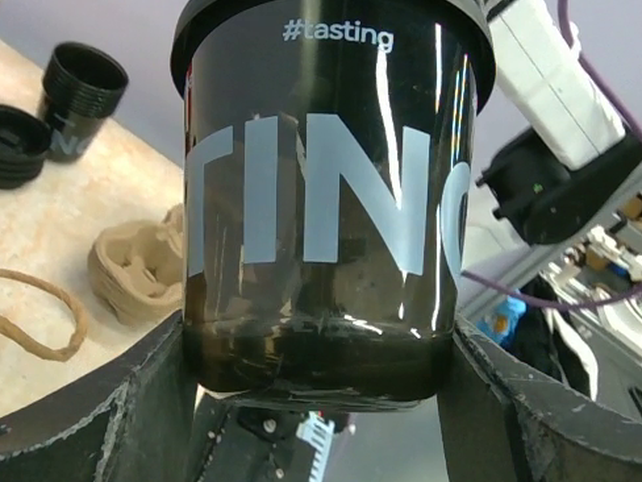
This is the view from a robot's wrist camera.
How long is the black cup at (84, 82)? Answer: about 5.8 in
